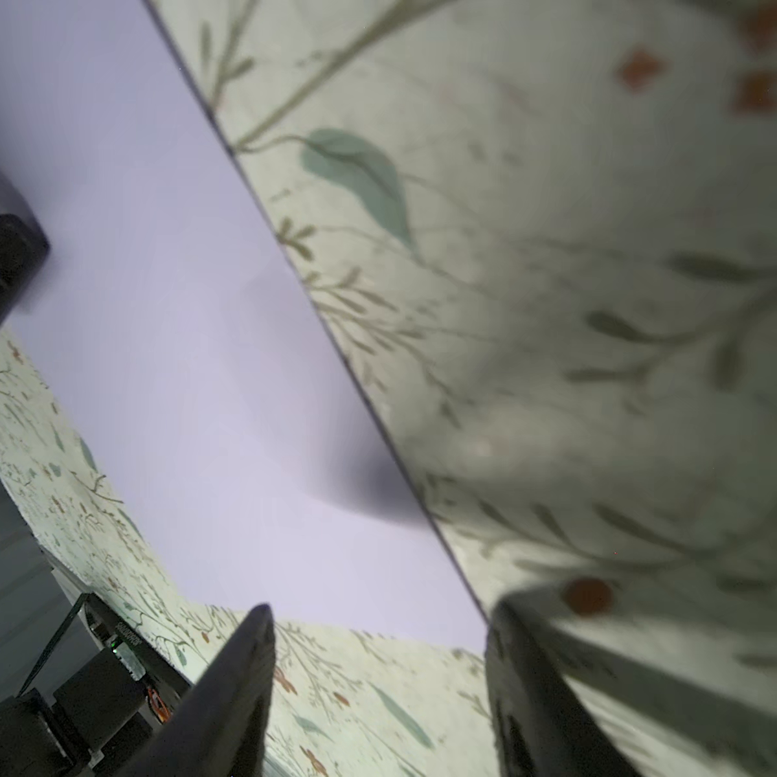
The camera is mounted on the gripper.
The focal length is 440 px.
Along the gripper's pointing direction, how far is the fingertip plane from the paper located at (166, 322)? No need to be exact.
2 in
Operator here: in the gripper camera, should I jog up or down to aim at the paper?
Up
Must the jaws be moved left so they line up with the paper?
Yes
